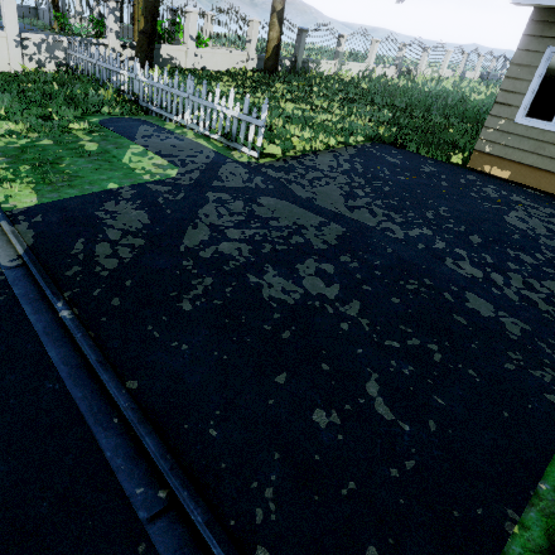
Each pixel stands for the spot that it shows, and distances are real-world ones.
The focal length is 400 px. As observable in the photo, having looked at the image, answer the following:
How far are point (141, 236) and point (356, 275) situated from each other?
8.11 ft

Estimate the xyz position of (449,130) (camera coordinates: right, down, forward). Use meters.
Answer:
(4.91, -4.32, 12.05)

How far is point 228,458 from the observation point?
2.63 metres

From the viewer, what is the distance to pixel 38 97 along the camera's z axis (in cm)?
885

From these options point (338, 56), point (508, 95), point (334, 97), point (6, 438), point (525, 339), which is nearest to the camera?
point (6, 438)

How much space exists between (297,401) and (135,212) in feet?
10.6

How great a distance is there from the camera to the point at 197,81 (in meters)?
13.1

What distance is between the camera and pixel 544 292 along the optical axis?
198 inches

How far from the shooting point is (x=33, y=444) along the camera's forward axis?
7.90 feet

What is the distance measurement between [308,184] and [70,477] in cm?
550

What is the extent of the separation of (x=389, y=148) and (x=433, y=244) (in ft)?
15.3

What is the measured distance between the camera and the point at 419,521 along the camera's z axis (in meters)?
2.56

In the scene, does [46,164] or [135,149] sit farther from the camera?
[135,149]

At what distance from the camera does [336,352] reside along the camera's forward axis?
3.54 meters

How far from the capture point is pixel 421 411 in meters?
3.20

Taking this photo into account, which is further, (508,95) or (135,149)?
(508,95)

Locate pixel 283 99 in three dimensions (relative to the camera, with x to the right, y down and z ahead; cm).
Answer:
(14, -564, 1231)

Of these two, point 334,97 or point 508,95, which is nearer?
point 508,95

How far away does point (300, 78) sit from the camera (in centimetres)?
1721

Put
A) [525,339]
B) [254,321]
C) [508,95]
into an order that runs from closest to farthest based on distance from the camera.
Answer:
[254,321] → [525,339] → [508,95]

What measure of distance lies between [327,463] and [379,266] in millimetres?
2639

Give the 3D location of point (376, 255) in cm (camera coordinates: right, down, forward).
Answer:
(117, -30, 509)

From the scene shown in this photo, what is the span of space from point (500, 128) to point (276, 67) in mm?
10320
